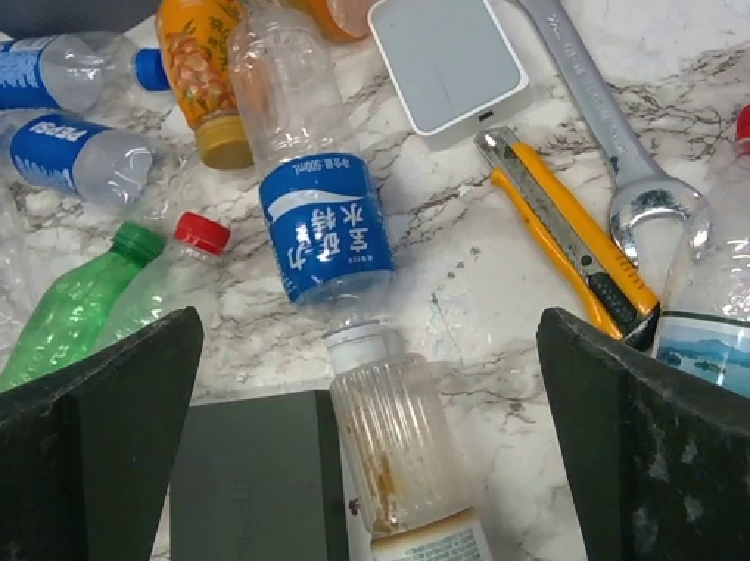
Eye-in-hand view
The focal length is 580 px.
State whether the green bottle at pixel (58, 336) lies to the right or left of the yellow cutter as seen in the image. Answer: left
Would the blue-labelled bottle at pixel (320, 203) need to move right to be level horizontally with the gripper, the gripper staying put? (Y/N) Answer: Y
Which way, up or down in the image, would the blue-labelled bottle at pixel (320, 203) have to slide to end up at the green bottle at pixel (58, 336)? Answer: down
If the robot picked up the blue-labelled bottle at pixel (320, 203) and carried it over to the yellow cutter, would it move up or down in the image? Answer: down
